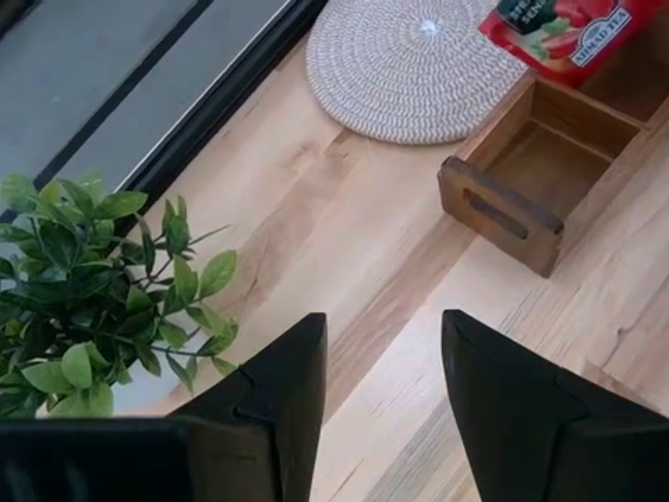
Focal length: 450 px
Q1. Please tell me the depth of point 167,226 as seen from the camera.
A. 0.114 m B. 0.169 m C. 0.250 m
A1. C.

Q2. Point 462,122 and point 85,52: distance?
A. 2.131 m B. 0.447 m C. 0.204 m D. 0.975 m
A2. A.

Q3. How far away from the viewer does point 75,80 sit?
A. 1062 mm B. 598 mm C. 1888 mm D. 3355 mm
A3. C.

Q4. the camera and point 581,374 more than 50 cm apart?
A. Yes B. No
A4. B.

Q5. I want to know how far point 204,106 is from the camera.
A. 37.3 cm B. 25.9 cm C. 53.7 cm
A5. A.

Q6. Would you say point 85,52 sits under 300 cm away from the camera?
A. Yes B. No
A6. A.

